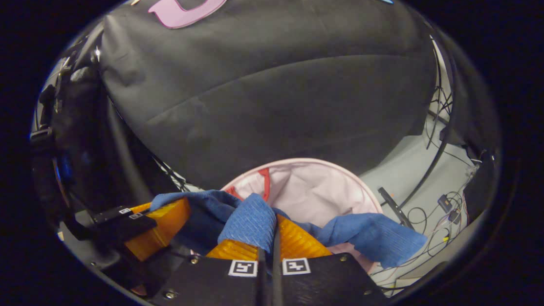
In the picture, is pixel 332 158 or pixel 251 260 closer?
pixel 251 260

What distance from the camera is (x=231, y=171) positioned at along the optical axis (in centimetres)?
64.6

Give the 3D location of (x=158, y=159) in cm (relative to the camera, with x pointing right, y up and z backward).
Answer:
(-48.6, -2.9, -54.1)

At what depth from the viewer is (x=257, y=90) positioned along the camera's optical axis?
44.1cm

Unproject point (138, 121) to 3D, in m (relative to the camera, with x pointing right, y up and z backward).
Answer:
(-0.538, 0.145, -0.447)

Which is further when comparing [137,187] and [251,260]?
[137,187]

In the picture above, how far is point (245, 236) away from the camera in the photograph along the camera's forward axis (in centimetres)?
9.7

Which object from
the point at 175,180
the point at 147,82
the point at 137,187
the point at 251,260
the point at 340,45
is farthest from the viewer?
the point at 175,180

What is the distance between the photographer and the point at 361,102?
0.465 m

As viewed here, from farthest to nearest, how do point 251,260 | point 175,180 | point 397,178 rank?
point 397,178, point 175,180, point 251,260

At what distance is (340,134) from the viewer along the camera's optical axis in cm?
56.4

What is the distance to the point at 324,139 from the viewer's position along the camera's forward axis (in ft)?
1.886

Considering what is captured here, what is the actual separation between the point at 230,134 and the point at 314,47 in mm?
427

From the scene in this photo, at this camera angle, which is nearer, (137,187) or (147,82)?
(147,82)

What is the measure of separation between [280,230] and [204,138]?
505mm

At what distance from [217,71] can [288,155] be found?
43.3cm

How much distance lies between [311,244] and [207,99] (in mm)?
504

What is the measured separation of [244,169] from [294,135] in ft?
0.862

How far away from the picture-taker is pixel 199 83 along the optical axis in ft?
1.346

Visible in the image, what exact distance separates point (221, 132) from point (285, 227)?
18.64 inches

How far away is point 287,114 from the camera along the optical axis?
19.58 inches

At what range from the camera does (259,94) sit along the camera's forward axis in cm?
44.8

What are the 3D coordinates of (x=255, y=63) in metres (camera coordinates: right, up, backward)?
(-0.045, 0.299, -0.388)
